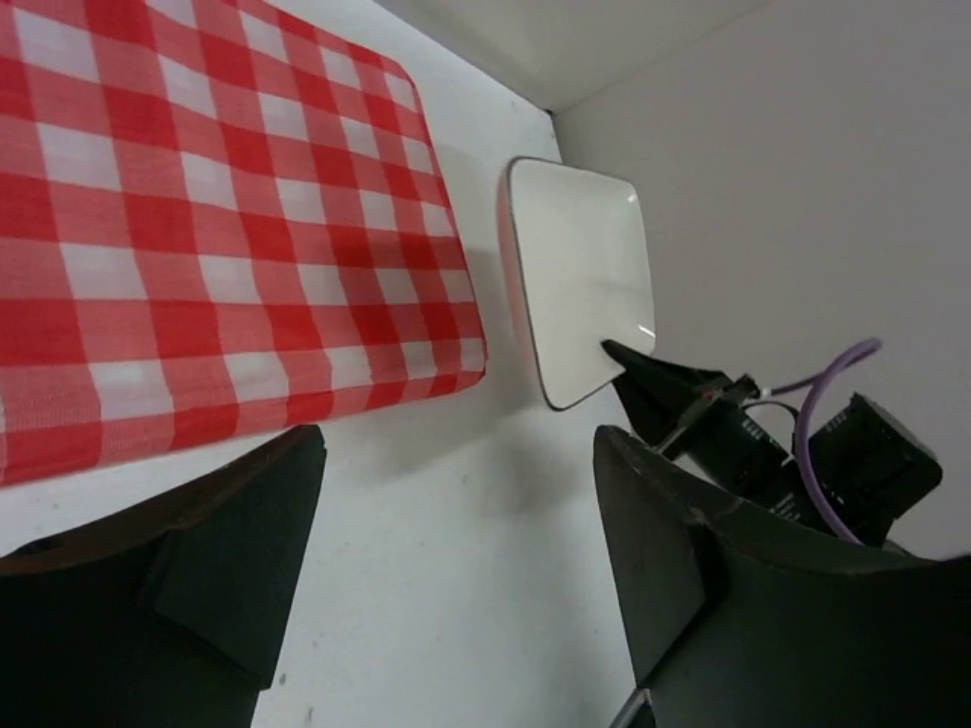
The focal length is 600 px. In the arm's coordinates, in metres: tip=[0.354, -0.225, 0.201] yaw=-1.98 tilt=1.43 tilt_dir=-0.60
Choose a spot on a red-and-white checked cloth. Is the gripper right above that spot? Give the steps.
Red-and-white checked cloth: pixel (234, 261)
Spot straight below the gripper: (123, 528)
Error right in the image ≈ 0.018 m
Error up in the image ≈ 0.147 m
Image right, in the arm's axes = (cos(yaw), sin(yaw)) = (cos(-1.98), sin(-1.98)) = (-0.398, -0.917)
Image up, in the arm's axes = (-sin(yaw), cos(yaw)) = (0.917, -0.398)
Move = error right × image right + error up × image up = 0.018 × (-0.398, -0.917) + 0.147 × (0.917, -0.398) = (0.128, -0.075) m
New position = tip + move = (0.354, -0.225) + (0.128, -0.075) = (0.482, -0.300) m
Length of the move = √(0.128² + (-0.075)²) = 0.148 m
Lined up (within 0.02 m)? 0.148 ≥ 0.02, so no
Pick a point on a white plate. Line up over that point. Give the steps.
White plate: pixel (574, 246)
Spot straight below the gripper: (123, 528)
Error right in the image ≈ 0.203 m
Error up in the image ≈ 0.216 m
Image right, in the arm's axes = (cos(yaw), sin(yaw)) = (cos(-1.98), sin(-1.98)) = (-0.398, -0.917)
Image up, in the arm's axes = (-sin(yaw), cos(yaw)) = (0.917, -0.398)
Move = error right × image right + error up × image up = 0.203 × (-0.398, -0.917) + 0.216 × (0.917, -0.398) = (0.117, -0.272) m
New position = tip + move = (0.354, -0.225) + (0.117, -0.272) = (0.471, -0.497) m
Length of the move = √(0.117² + (-0.272)²) = 0.296 m
Lined up to begin with (within 0.02 m)? 0.296 ≥ 0.02, so no
